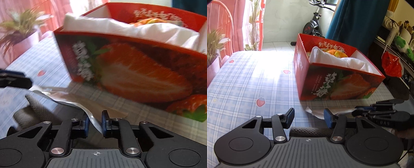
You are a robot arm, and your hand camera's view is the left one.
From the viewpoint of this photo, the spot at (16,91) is 12.1 in away.
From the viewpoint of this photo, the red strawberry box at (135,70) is 7.1 in away.
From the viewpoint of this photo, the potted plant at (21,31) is 17.4 in away.
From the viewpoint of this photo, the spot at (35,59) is 15.9 in away.
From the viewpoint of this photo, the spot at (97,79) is 9.7 in away.
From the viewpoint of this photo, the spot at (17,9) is 14.8 in away.
